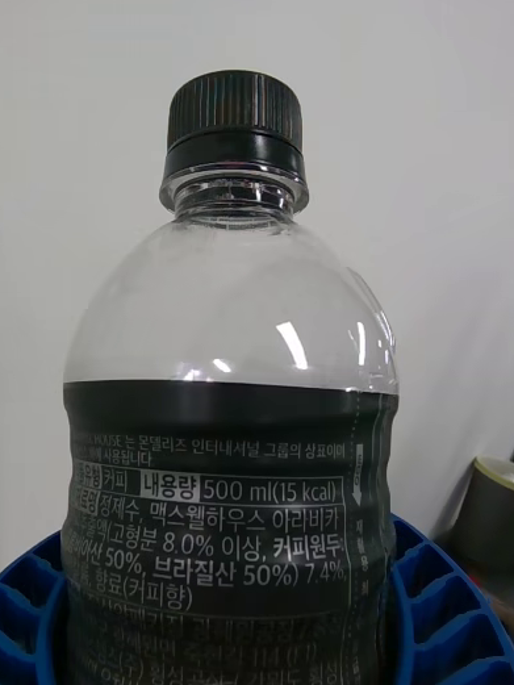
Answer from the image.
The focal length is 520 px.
Given 7.7 inches, is point (145, 82) nearer the camera than that? True or false?
=> False
From where this photo was taken, how far away is point (451, 262) (inches)?
=> About 25.3 inches
the camera and point (76, 208) less than 20 inches apart? True or false?
=> True
